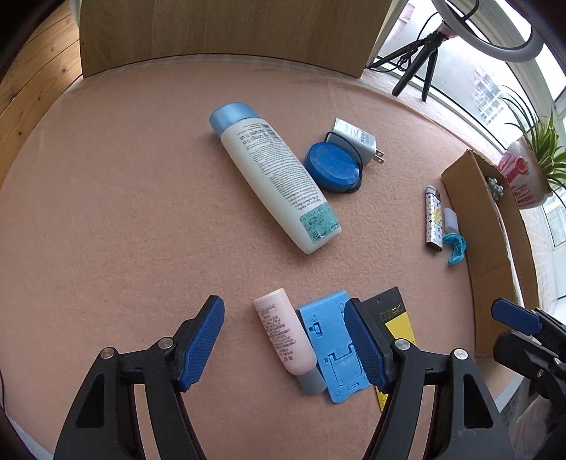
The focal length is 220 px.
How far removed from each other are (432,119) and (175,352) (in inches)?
21.33

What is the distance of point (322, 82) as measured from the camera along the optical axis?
9.98 inches

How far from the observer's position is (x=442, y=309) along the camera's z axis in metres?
0.167

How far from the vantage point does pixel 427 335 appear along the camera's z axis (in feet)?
0.504

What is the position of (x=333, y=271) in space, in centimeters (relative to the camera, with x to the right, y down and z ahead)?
(3.6, 2.2, 15.6)

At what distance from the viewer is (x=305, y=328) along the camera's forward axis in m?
0.132

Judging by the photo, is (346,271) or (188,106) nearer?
(346,271)

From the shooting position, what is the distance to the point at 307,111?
219 mm

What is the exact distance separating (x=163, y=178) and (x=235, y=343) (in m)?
0.137

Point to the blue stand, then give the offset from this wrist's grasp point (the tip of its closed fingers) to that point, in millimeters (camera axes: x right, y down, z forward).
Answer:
[334,349], offset (33, 37, -1)

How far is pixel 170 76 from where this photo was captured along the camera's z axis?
20.6cm

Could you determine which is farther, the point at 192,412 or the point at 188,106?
the point at 188,106

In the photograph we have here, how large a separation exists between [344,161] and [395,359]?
16.2cm

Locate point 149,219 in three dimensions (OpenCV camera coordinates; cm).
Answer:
(-10.0, -1.6, 13.9)

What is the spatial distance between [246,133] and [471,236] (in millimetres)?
269

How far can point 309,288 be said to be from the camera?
148mm

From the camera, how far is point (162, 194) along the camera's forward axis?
0.147 m

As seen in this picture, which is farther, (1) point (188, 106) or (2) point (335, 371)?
(1) point (188, 106)
